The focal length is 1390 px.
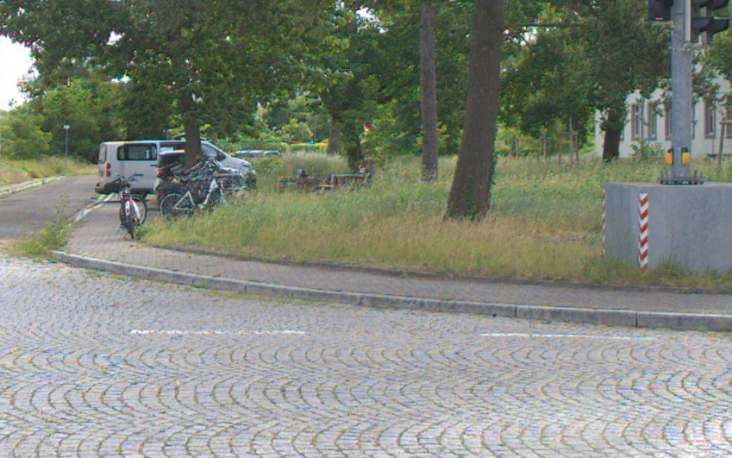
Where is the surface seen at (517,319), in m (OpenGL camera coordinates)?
(1.45, -0.83, -13.86)

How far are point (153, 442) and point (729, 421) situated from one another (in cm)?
324

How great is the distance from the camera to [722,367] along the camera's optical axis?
10014mm

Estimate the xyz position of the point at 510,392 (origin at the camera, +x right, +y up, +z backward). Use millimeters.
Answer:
(891, -968, -8903)

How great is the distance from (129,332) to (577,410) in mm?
4494

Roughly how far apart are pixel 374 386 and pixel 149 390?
145cm

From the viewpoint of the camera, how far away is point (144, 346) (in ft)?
35.2

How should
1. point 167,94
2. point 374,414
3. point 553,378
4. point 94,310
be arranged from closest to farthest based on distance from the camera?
point 374,414 → point 553,378 → point 94,310 → point 167,94

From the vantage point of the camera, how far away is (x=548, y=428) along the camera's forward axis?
25.7 ft

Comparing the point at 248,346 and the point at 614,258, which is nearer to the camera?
the point at 248,346

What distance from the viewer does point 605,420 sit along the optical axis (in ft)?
26.6

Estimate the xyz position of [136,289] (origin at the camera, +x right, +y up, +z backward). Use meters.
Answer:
(-2.65, -0.67, -15.97)

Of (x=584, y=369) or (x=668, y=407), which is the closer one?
(x=668, y=407)

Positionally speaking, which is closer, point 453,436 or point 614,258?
point 453,436

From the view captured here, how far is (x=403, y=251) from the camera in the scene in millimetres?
18139

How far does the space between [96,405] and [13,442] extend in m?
1.00

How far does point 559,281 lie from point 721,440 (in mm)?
8393

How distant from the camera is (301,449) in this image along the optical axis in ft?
23.3

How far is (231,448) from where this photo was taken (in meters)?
7.12

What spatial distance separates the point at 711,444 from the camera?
7.58 metres

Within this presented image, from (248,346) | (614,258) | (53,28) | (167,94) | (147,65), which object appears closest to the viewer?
(248,346)

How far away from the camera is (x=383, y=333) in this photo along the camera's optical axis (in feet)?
38.8

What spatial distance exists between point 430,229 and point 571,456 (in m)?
14.6
